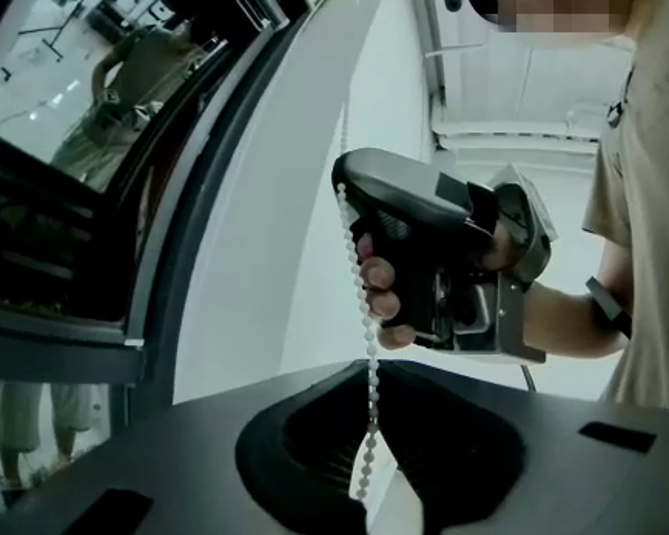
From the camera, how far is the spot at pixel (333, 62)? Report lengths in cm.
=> Approx. 37 cm
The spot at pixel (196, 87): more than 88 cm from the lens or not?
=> No
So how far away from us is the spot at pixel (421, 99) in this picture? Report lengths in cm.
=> Approx. 101 cm
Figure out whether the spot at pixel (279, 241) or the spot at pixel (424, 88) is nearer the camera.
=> The spot at pixel (279, 241)
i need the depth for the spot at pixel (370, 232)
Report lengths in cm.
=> Approx. 16 cm
